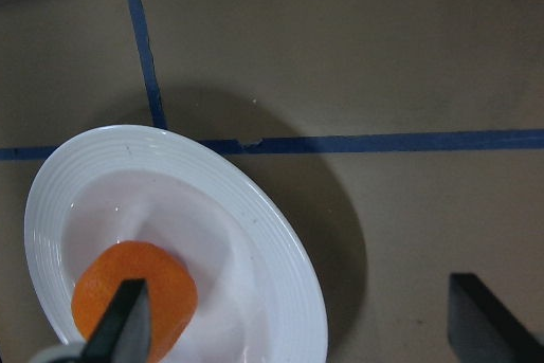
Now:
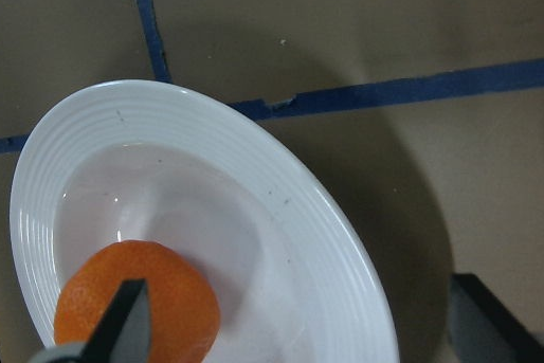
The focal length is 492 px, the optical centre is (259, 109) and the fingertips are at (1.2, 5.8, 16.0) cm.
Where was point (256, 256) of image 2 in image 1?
[226, 253]
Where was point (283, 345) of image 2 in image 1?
[244, 319]
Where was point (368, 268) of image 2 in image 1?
[310, 268]
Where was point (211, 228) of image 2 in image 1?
[192, 232]
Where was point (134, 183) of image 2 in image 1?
[133, 197]
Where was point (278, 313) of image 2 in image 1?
[242, 296]
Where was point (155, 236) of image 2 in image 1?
[147, 237]
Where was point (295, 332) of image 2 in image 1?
[254, 310]
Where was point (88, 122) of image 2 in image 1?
[100, 152]
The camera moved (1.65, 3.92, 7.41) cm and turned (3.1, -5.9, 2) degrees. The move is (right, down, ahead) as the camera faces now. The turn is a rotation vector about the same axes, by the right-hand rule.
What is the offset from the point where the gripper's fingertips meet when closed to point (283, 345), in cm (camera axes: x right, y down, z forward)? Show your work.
Same point in image 1: (244, 319)
Lens distortion: small
With the camera's turn undone = (244, 319) rotated by (-3.1, 5.9, -2) degrees = (303, 351)
Disparity in x = 303 − 283 = 20 px
Pixels from centre = 303 − 259 = 44 px
Depth = (focal length × move right − pixels from centre × move ahead) / disparity = (492 × 1.65 − 44 × 7.41) / 20 = (811.8 − 326.04) / 20 = 485.76 / 20 = 24.3 cm
Right of the camera = (x − centre x) × depth / focal length = (283 − 259) × 24.3 / 492 = 1.2 cm
Down from the camera = (y − centre y) × depth / focal length = (345 − 109) × 24.3 / 492 = 11.7 cm
From the fingertips = (right, down, depth) − fingertips = (1.2, 11.7, 24.3) − (1.2, 5.8, 16.0) = (0.0, 5.9, 8.3) cm
Would the fingertips close on that exact spot? no
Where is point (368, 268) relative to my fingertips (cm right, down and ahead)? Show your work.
Same point in image 1: (310, 268)
Lens distortion: small
With the camera's turn undone = (310, 268) rotated by (-3.1, 5.9, -2) degrees = (370, 298)
Disparity in y = 298 − 268 = 30 px
Pixels from centre = 298 − 109 = 189 px
Depth = (focal length × move down − pixels from centre × move ahead) / disparity = (492 × 3.92 − 189 × 7.41) / 30 = (1928.64 − 1400.49) / 30 = 528.15 / 30 = 17.6 cm
Right of the camera = (x − centre x) × depth / focal length = (368 − 259) × 17.6 / 492 = 3.9 cm
Down from the camera = (y − centre y) × depth / focal length = (268 − 109) × 17.6 / 492 = 5.7 cm
From the fingertips = (right, down, depth) − fingertips = (3.9, 5.7, 17.6) − (1.2, 5.8, 16.0) = (2.7, -0.1, 1.6) cm
Would the fingertips close on that exact spot? no
